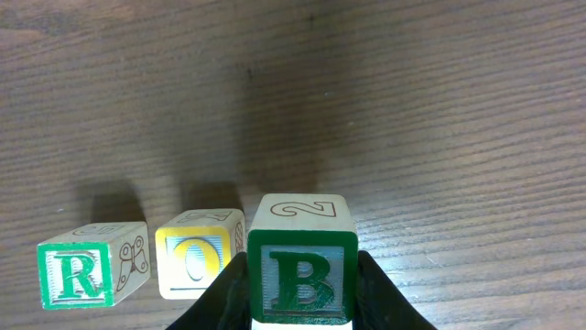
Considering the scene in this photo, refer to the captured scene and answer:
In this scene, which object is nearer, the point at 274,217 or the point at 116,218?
the point at 274,217

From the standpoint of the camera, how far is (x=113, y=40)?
5.52 inches

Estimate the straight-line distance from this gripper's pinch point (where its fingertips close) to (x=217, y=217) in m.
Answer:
0.05

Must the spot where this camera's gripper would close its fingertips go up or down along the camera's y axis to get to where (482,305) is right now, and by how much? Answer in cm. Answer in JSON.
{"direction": "down", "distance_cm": 3.7}

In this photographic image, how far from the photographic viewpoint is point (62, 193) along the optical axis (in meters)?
0.15

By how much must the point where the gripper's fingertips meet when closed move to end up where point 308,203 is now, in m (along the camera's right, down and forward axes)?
(0.005, -0.021, 0.006)

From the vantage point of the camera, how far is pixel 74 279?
0.12 metres

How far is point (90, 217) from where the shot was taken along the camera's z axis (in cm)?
14.8

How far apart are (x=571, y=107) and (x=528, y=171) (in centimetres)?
3.5

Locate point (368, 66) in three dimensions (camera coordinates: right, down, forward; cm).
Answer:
(3.4, -4.6, 13.9)

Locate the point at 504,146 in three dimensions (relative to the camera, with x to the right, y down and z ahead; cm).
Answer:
(10.0, -0.9, 14.0)

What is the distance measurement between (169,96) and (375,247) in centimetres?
12.4

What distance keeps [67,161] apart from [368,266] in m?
0.15

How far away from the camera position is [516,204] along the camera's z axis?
0.14 metres

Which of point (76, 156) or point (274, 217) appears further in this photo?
point (76, 156)

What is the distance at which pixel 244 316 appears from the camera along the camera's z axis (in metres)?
0.09

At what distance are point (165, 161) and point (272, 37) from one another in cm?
7.9

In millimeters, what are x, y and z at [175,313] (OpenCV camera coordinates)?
(-62, 76, 151)

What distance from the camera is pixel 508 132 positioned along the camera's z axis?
5.50 inches

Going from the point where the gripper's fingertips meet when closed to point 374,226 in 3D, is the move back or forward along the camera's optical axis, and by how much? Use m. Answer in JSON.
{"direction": "forward", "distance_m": 0.050}

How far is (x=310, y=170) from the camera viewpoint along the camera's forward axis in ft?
0.47

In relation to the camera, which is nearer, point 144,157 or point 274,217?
point 274,217

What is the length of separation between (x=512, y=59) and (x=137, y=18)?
0.18 m

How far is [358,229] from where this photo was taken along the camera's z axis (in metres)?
0.14

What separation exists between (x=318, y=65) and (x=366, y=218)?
0.08 meters
